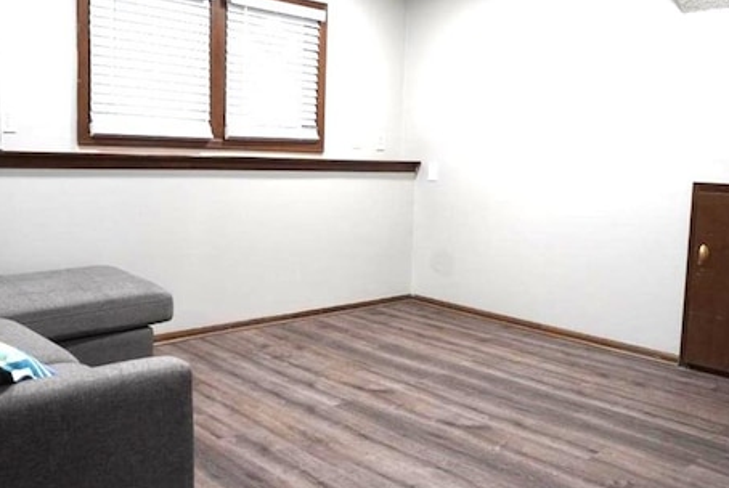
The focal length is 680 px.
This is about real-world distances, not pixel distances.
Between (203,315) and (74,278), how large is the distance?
110cm

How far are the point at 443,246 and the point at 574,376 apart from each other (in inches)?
67.9

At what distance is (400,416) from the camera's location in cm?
297

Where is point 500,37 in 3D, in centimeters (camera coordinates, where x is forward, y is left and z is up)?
(460, -92, 140)

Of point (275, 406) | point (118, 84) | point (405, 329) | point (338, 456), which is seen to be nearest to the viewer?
point (338, 456)

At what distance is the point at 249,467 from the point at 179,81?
2.41 meters

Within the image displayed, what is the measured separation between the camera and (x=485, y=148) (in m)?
4.75

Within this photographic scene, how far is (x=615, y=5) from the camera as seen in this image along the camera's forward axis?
4005 mm

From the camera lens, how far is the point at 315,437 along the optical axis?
272cm

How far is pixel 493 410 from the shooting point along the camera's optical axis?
309 centimetres

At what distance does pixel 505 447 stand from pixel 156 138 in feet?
8.29

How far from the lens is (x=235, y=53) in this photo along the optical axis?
4.19 metres

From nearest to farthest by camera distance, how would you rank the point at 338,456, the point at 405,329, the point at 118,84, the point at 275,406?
the point at 338,456 < the point at 275,406 < the point at 118,84 < the point at 405,329

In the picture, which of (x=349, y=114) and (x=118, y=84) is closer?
(x=118, y=84)

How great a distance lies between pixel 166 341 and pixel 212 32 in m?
1.85

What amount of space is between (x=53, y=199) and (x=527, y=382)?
8.55 ft

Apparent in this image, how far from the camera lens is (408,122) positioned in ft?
17.3

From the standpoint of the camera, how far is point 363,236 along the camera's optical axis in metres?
5.02

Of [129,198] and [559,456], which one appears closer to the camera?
[559,456]

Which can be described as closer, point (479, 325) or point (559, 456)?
point (559, 456)

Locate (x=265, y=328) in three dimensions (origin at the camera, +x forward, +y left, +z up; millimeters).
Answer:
(4371, 633, -538)

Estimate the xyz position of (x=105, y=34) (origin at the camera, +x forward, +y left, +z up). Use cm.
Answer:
(364, 140, 113)

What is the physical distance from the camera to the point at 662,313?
3932mm
